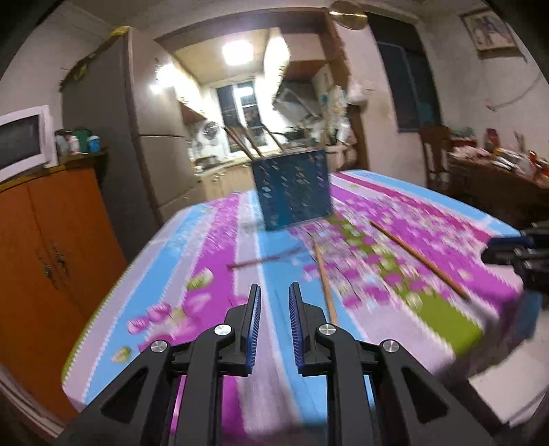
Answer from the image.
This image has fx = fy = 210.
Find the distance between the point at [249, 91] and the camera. It's 316.4 cm away.
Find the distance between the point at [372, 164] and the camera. It's 152.2 cm away.
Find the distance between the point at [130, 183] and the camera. It's 81.3 cm away.
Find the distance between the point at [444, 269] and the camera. It's 19.9 cm away.
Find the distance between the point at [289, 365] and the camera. It's 15.3 cm away.
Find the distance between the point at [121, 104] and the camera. It's 66.3 cm away.
